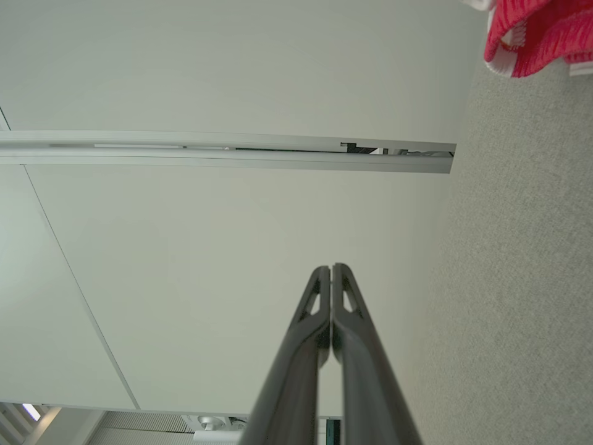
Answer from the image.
How far from the camera would you say the spot at pixel <457, 65> is? Answer in a sentence. Answer: In camera coordinates, the spot at pixel <457, 65> has a depth of 57.9 centimeters.
Which of these is closer to the viewer: the spot at pixel <244, 112> or the spot at pixel <144, 253>? Answer in a sentence. Answer: Between the spot at pixel <244, 112> and the spot at pixel <144, 253>, the lens is nearest to the spot at pixel <244, 112>.
How far does the spot at pixel <457, 65> sit from the spot at pixel <202, 342>? Answer in a sentence. Answer: Between the spot at pixel <202, 342> and the spot at pixel <457, 65>, the distance is 96.7 centimeters.
Roughly how much farther back than the spot at pixel <440, 272> is the spot at pixel <76, 240>? Answer in a sentence. Answer: Relative to the camera, the spot at pixel <76, 240> is deeper than the spot at pixel <440, 272> by 47.1 centimeters.
Report the depth value at the spot at pixel <202, 342>. Answer in a sentence. Answer: The spot at pixel <202, 342> sits 93.7 centimeters from the camera.
Looking at this photo, what's the depth of the spot at pixel <54, 165>? Answer in a sentence. Answer: Measured from the camera, the spot at pixel <54, 165> is 75.6 centimeters away.
How far off is the spot at pixel <144, 253> from the spot at pixel <244, 112>? Answer in a sentence. Answer: Between the spot at pixel <244, 112> and the spot at pixel <144, 253>, the distance is 44.9 centimeters.
